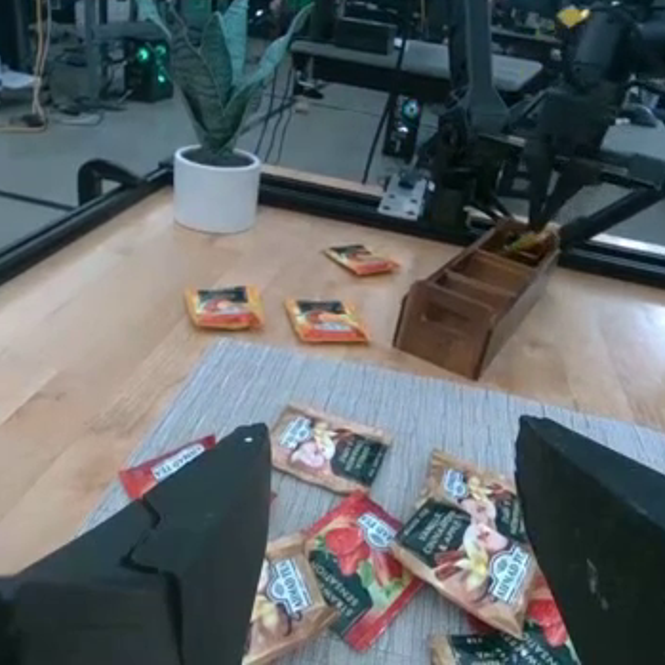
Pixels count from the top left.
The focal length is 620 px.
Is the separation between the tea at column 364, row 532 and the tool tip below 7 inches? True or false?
false

